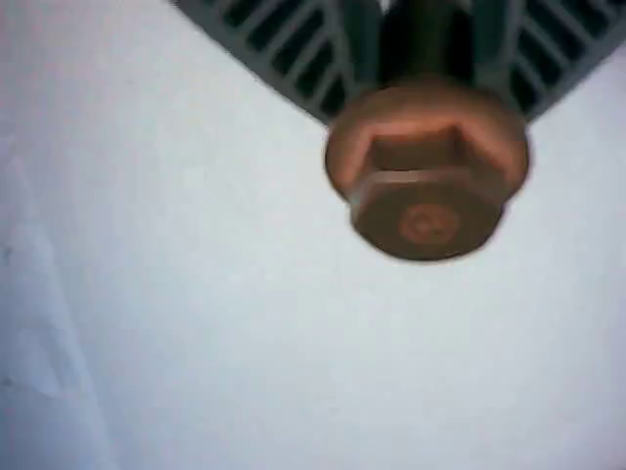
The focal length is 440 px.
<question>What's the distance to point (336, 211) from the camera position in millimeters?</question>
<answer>263 millimetres.</answer>
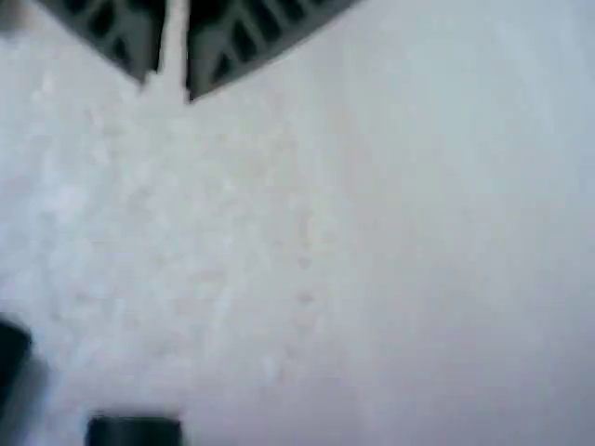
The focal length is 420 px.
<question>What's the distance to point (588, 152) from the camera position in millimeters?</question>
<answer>197 millimetres.</answer>
